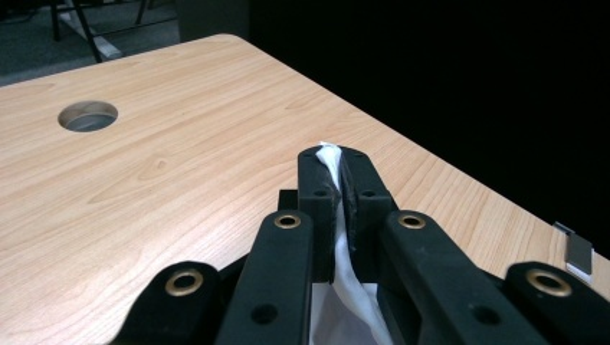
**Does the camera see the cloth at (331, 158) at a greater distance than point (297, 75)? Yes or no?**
no

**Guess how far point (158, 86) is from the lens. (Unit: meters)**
0.353 m

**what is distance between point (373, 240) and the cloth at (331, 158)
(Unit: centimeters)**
3.2 cm

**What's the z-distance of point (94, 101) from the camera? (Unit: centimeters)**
31.8 cm

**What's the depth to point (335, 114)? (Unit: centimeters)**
38.2 cm

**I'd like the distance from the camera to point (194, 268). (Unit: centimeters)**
6.2 cm

